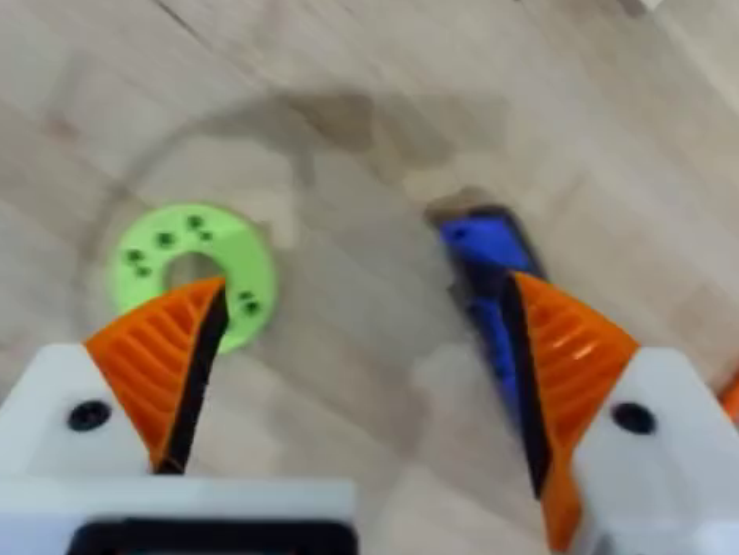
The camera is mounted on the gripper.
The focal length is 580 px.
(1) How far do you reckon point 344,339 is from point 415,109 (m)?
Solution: Around 0.148 metres
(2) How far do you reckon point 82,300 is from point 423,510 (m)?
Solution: Around 0.267 metres
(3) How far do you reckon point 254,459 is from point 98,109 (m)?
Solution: Around 0.232 metres
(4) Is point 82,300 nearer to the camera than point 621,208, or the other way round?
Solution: Point 82,300
